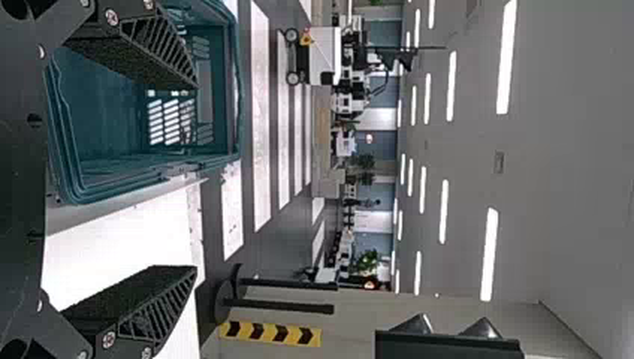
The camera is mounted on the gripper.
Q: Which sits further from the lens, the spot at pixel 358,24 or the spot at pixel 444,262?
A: Looks like the spot at pixel 358,24.
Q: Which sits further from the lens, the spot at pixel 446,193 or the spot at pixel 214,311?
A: Looks like the spot at pixel 446,193.
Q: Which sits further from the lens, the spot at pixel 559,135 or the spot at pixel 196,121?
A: Looks like the spot at pixel 559,135.
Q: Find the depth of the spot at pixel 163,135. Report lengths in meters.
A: Somewhere near 0.5 meters.
